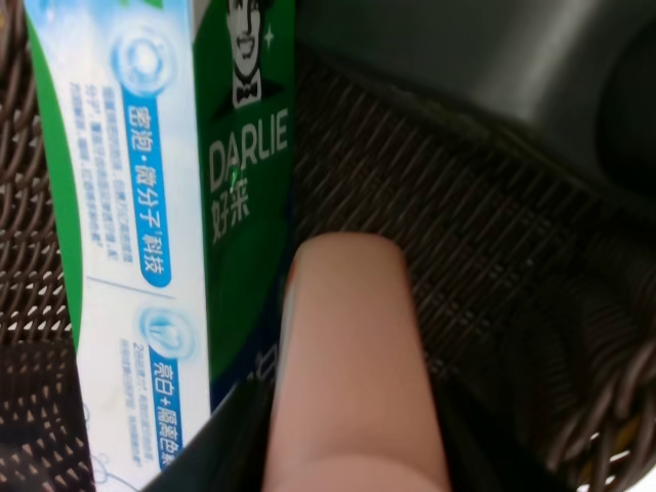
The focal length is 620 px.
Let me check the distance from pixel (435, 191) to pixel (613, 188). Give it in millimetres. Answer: ~108 mm
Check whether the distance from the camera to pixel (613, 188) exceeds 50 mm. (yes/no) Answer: Yes
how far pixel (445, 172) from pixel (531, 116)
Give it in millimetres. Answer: ~113 mm
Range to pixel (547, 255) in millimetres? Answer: ~211 mm
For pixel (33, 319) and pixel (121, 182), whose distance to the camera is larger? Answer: Pixel (33, 319)
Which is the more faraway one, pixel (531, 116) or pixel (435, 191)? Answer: Pixel (435, 191)
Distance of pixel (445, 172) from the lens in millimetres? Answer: ~219 mm
